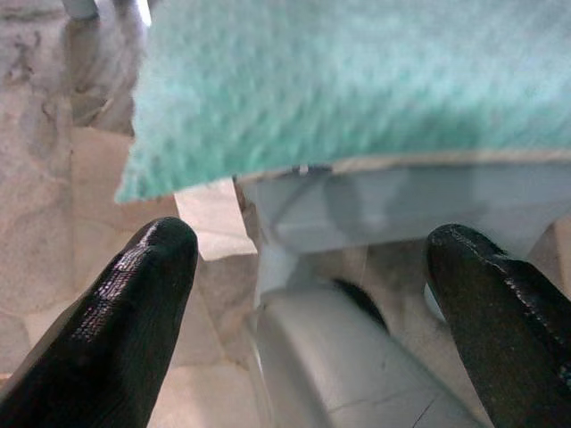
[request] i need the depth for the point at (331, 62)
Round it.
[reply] 10 in.
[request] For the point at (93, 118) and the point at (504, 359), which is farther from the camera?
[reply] The point at (93, 118).
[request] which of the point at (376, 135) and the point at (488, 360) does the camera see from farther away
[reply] The point at (376, 135).
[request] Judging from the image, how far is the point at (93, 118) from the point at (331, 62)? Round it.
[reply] 28 in.
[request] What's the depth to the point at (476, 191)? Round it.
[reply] 12 in.
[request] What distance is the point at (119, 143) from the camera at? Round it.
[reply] 30 in.
